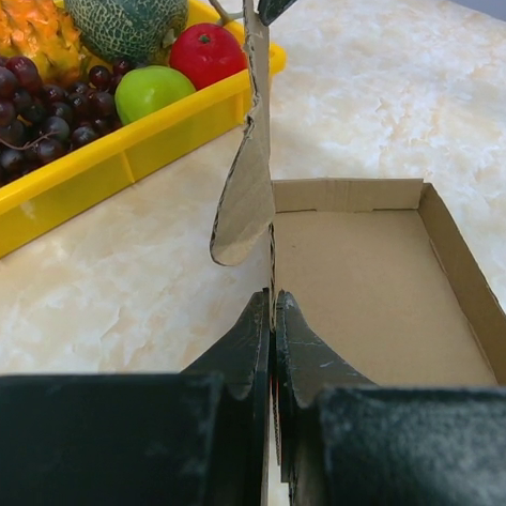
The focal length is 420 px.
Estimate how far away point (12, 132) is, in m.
0.310
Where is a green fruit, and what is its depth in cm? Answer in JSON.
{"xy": [134, 27], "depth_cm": 39.0}
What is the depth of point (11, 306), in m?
0.301
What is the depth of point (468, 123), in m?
0.444
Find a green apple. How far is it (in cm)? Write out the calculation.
Position in the image: (151, 88)
Edge pixels: (115, 104), (181, 72)
Apparent size = √((181 - 115)² + (104 - 72)²) = 73 px
Real size ≈ 6.3 cm
Distance = focal length · real size / apparent size = 420 · 6.3 / 73 = 36.2 cm
